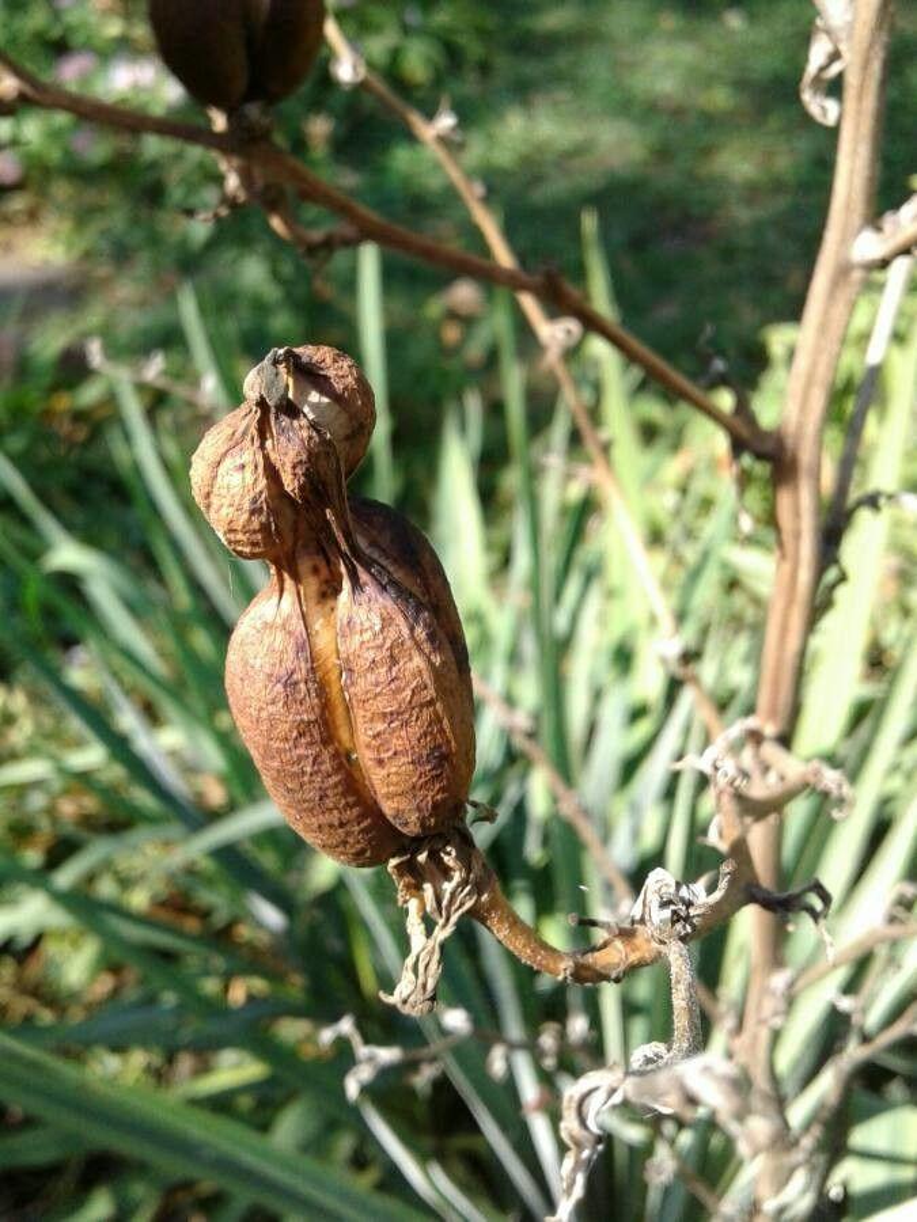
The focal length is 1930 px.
> Less than 8.7 centimetres from the camera: is that where the spot at [303, 599] is?
nope
> What distance is the brown seed capsule at [334, 621] from the camera at? Give it in centimetres. Spell it out.
twenty centimetres
> Estimate depth: the spot at [241, 450]. Give it in centimetres. Spell it out.
twenty centimetres
